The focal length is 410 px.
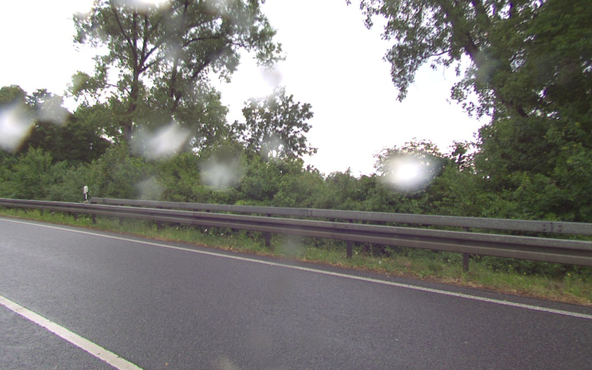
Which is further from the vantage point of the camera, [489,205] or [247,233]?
[247,233]

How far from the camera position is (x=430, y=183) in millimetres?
9769

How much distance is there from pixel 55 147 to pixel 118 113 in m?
7.32

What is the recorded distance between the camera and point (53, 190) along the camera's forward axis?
17.3 meters

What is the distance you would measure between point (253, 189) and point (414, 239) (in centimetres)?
576

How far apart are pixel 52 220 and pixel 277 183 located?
8.31 m

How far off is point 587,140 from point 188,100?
1107 inches

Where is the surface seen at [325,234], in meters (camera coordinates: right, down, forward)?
(0.53, 0.89, 7.65)

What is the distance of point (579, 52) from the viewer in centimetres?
749

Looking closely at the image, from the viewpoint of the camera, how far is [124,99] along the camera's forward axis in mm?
33903

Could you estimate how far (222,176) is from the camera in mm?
12709

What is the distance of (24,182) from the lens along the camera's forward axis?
19854 mm

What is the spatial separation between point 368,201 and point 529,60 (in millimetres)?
4502

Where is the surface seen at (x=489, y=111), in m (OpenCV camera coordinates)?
(7.15, -2.68, 15.85)

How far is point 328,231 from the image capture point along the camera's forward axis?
7.74 m

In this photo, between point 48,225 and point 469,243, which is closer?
point 469,243

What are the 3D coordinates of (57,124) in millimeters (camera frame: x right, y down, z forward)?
(-17097, -4247, 27454)

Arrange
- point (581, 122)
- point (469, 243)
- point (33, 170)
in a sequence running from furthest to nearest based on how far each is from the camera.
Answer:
point (33, 170) → point (581, 122) → point (469, 243)

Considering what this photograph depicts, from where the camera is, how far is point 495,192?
353 inches

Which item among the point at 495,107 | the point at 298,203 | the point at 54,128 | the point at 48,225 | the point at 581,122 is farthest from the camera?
the point at 54,128

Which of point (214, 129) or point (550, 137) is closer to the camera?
point (550, 137)

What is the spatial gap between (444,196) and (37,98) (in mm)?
28812

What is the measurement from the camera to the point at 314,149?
41.5 metres
